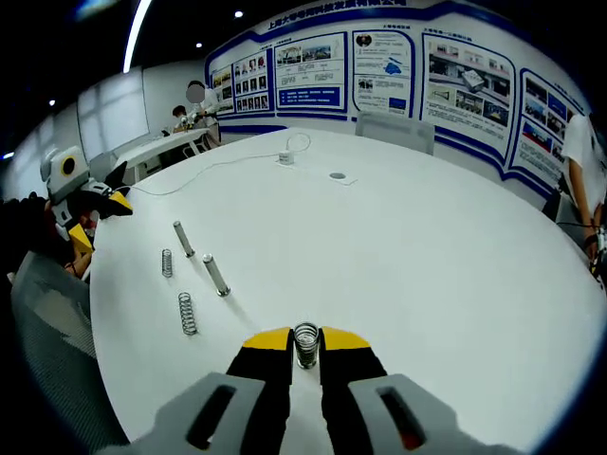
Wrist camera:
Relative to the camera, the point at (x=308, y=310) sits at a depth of 20 cm.
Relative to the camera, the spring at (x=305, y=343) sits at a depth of 11 cm.
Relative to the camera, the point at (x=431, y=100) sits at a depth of 131 cm.
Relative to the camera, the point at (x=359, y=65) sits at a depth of 152 cm.
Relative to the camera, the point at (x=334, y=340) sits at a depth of 9 cm.
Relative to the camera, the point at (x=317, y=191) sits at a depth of 41 cm.
